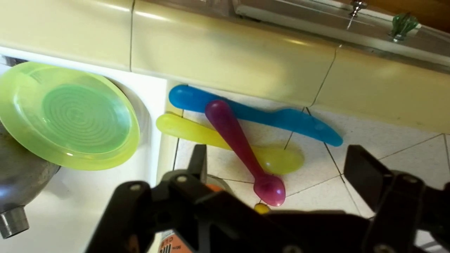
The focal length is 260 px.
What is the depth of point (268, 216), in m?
0.097
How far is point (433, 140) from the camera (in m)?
0.268
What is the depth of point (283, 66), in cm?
20.7
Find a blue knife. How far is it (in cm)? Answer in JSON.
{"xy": [259, 118], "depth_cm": 23.9}
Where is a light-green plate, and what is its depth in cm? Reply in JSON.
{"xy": [86, 115], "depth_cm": 37.5}
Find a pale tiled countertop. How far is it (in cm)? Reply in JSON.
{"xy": [373, 134], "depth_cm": 26.0}
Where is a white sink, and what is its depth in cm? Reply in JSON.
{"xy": [88, 196], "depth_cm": 54.7}
